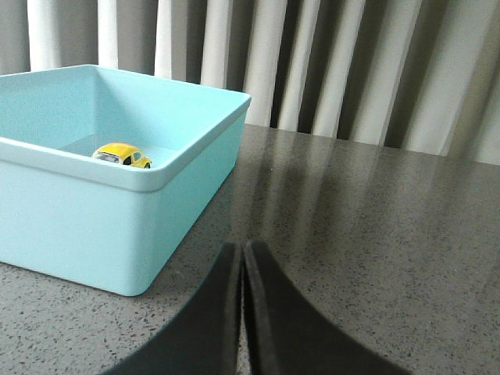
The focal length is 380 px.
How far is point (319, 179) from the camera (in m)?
0.550
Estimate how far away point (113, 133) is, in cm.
57.0
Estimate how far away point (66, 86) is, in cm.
49.3
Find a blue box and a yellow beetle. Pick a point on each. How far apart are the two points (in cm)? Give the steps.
Blue box: at (102, 226), depth ≈ 24.5 cm
Yellow beetle: at (122, 155), depth ≈ 40.3 cm
Offset across the image ≈ 6.6 cm
Depth offset = 40.3 - 24.5 = 15.8 cm
Straight-line distance = √(offset across the image² + depth offset²) = √(6.6² + 15.8²) = 17.1 cm
